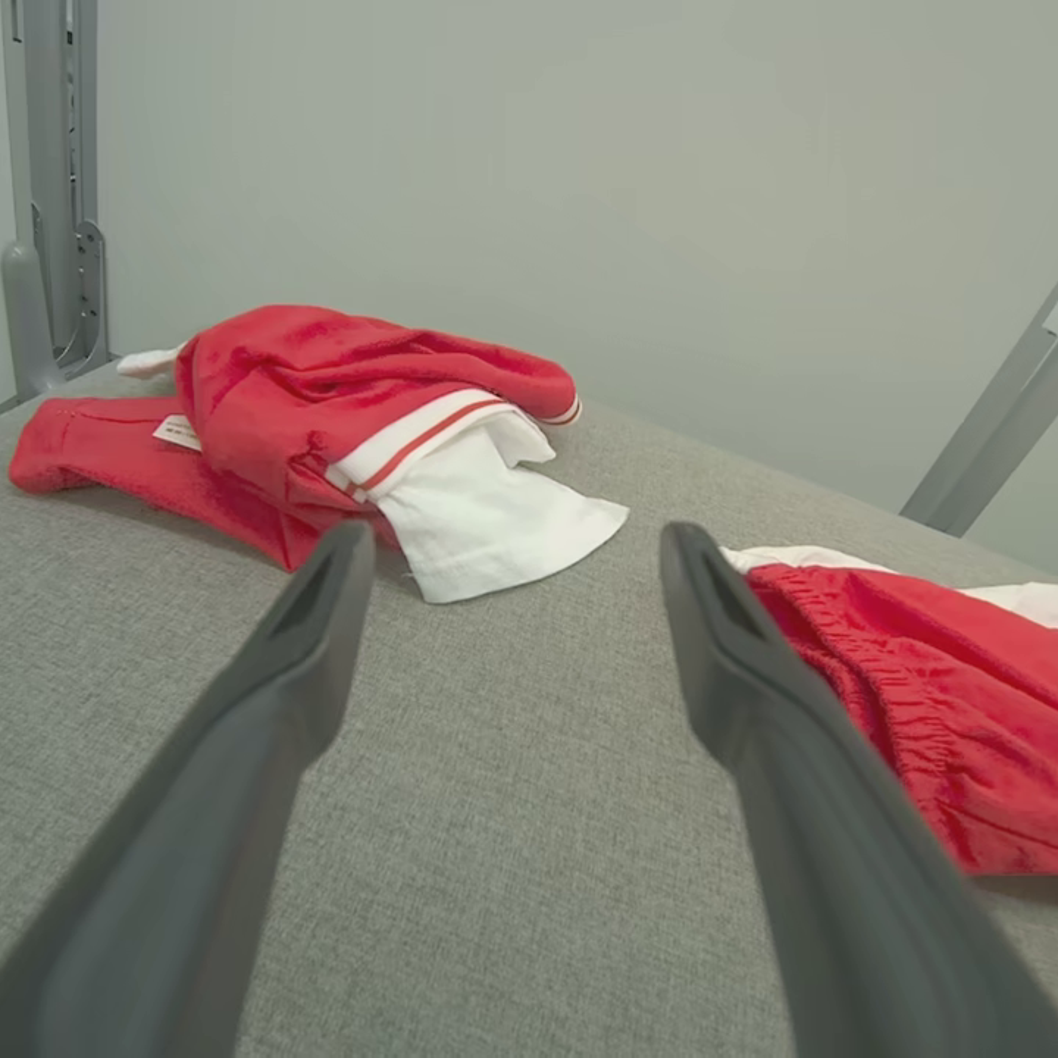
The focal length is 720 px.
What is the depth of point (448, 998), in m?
0.17
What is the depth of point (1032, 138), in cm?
58.6
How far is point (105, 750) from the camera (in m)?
0.20
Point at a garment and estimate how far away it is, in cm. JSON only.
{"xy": [353, 416], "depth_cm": 26.8}
